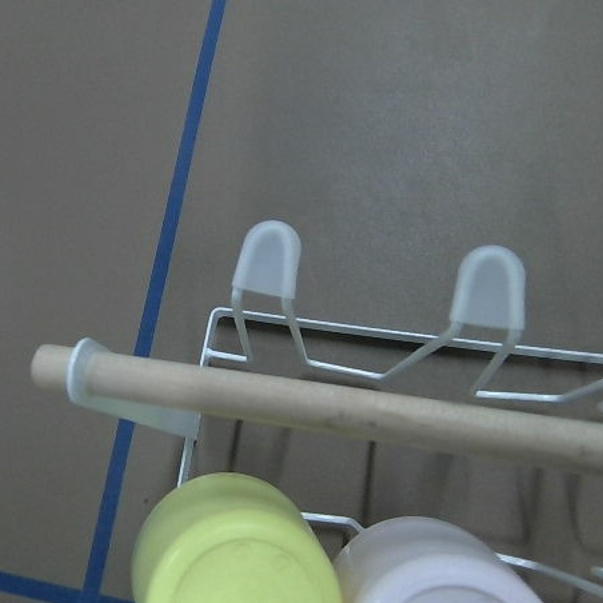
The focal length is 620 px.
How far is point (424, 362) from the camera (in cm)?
33.6
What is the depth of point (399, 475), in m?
0.322
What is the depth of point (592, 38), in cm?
36.9
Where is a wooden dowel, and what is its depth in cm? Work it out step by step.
Position in the image: (543, 440)
Edges: (367, 440), (375, 391)
Apparent span = sqrt((375 - 367)**2 + (440 - 391)**2) = 50 px
Actual span ~ 1.3 cm
Depth = focal length * actual span / apparent span = 620 * 1.3 / 50 = 16.1 cm
